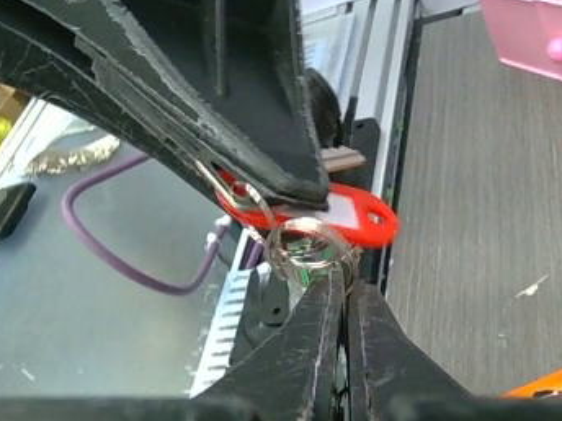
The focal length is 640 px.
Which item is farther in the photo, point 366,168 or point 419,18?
point 419,18

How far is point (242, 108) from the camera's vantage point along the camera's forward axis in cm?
16.3

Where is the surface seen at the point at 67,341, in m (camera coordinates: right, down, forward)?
(-0.181, 0.113, 0.571)

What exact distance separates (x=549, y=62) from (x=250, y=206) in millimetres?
404

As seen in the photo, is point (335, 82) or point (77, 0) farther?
point (335, 82)

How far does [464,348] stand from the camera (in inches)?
15.03

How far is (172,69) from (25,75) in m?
0.048

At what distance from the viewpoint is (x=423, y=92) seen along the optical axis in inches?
21.89

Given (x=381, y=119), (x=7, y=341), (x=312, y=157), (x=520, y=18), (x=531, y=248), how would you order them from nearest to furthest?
1. (x=312, y=157)
2. (x=531, y=248)
3. (x=520, y=18)
4. (x=381, y=119)
5. (x=7, y=341)

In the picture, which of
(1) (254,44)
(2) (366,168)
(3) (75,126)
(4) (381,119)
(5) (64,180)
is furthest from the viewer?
(3) (75,126)

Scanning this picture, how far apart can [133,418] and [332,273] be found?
0.372 ft

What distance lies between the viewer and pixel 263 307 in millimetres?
475

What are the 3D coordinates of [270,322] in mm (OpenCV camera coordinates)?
(-7, 80, 461)

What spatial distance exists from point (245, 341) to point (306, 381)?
0.386 m

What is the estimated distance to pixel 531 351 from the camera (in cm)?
35.7

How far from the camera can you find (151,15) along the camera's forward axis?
181 mm

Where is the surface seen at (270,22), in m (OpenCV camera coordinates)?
(-0.003, -0.058, 0.198)

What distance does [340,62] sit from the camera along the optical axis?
2.115 ft

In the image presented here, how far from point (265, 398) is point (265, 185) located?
0.079 meters

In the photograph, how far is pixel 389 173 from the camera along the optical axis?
20.30 inches

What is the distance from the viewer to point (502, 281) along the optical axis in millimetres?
397

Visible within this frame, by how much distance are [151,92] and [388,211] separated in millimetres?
67

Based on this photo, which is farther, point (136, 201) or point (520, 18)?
point (136, 201)
